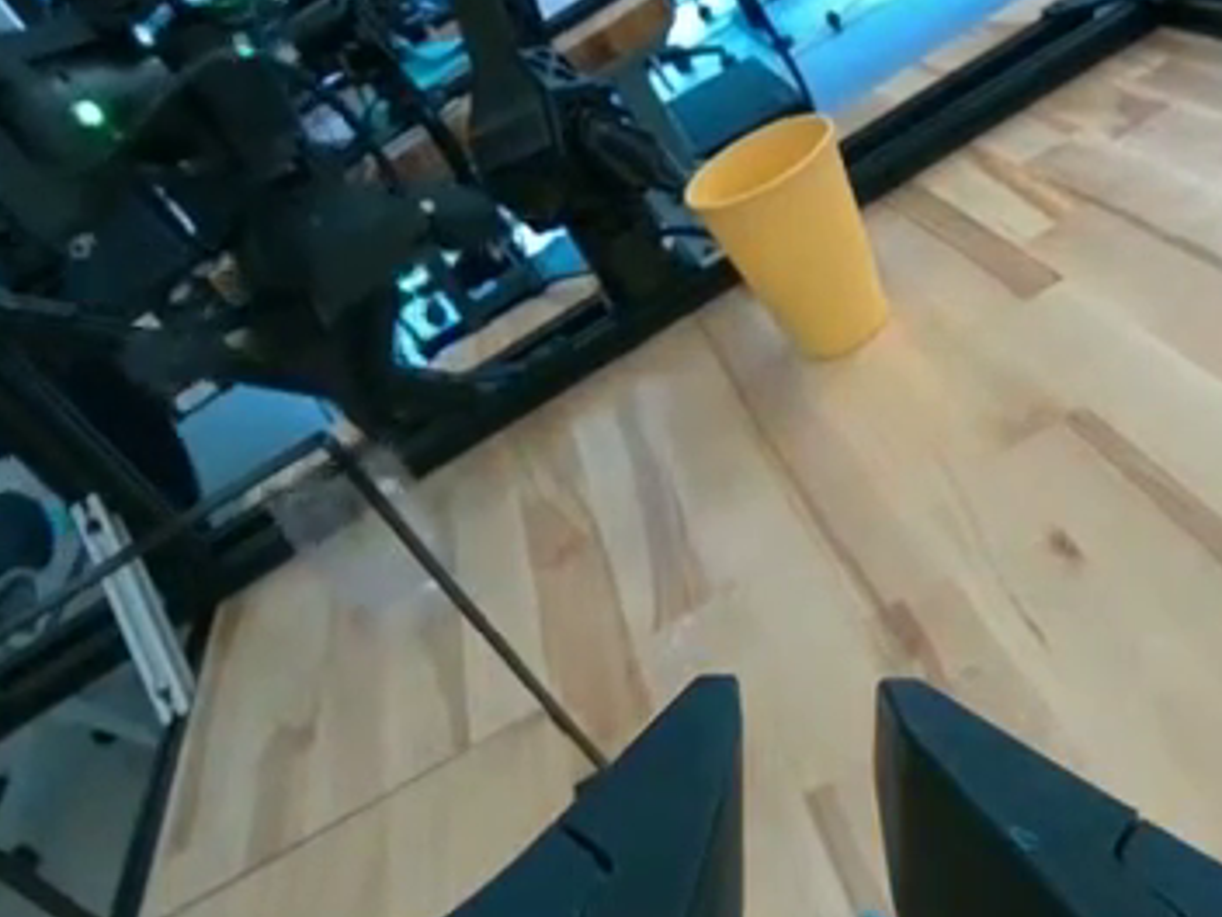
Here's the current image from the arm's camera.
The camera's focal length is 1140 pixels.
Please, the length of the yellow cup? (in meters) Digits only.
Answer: 0.124
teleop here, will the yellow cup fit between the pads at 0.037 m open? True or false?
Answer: false
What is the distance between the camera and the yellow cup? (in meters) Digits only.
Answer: 0.556
